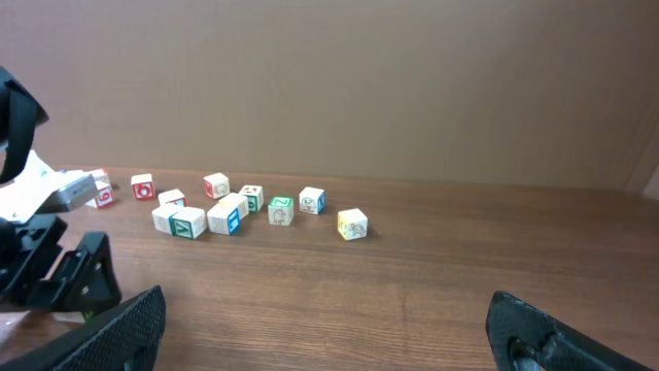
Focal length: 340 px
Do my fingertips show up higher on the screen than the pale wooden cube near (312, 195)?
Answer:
no
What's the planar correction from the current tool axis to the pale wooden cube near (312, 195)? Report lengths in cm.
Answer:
left 2.3 cm, down 15.2 cm
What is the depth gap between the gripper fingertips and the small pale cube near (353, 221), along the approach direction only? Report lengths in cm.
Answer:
31.1 cm
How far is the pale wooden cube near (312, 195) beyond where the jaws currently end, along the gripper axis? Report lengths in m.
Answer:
0.380 m
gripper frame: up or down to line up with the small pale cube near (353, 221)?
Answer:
down
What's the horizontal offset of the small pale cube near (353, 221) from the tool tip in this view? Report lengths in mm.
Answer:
right 34 mm
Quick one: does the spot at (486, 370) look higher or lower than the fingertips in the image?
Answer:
lower
